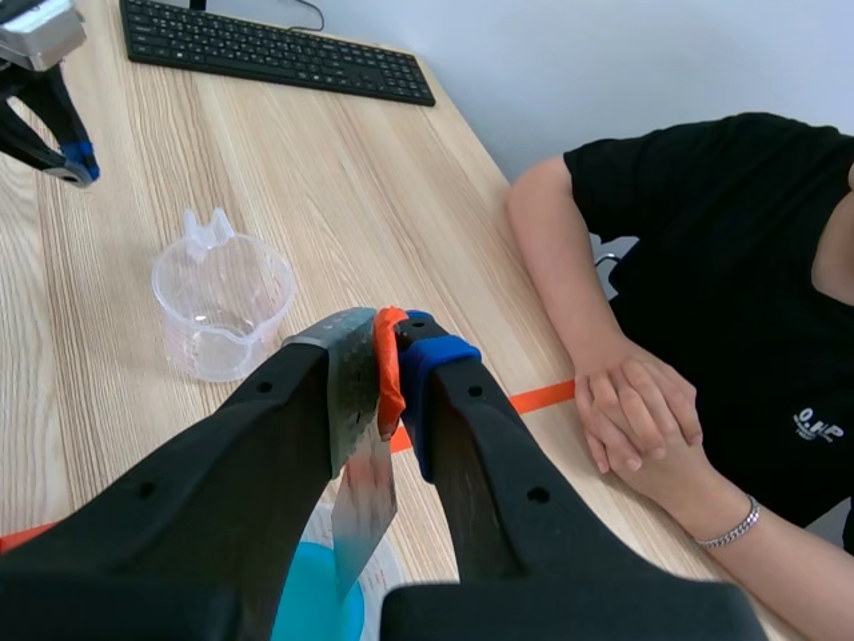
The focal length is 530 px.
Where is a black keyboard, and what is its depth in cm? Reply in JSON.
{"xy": [164, 34], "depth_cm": 62.8}
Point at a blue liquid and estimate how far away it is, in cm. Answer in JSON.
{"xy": [312, 613], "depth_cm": 32.1}
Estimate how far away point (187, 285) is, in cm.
40.9
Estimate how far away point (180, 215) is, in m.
0.491
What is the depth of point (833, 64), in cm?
68.5
